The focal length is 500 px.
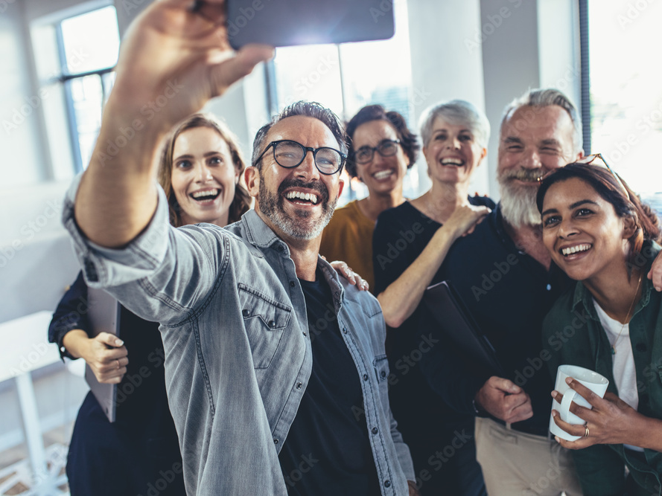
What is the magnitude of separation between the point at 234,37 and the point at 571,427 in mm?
1058

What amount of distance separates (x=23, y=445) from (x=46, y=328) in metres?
1.09

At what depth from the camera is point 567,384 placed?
1118 millimetres

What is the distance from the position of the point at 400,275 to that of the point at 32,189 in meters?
4.33

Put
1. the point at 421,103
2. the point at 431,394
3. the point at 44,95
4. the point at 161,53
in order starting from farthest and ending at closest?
the point at 44,95 > the point at 421,103 > the point at 431,394 > the point at 161,53

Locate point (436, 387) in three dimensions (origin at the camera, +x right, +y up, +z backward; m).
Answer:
(0.32, -0.43, -1.53)

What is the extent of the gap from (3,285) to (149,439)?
2.89 metres

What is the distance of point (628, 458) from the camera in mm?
1252

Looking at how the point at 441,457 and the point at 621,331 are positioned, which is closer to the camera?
the point at 621,331

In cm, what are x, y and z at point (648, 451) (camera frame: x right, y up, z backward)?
(76, -49, -120)

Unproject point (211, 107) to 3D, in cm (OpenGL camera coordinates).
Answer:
(-117, 138, -496)

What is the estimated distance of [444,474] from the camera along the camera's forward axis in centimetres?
172

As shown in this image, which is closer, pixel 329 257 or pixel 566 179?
pixel 566 179

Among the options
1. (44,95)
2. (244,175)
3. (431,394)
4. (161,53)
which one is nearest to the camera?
(161,53)

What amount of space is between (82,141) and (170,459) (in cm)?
632

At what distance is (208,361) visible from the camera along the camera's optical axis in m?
0.99

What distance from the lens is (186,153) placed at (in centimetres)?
170

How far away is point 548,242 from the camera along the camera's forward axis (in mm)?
1328

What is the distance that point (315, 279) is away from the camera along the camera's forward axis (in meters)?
1.31

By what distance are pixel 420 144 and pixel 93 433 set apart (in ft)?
5.87

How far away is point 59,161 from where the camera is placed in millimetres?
6656

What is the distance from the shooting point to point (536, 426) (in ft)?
4.83
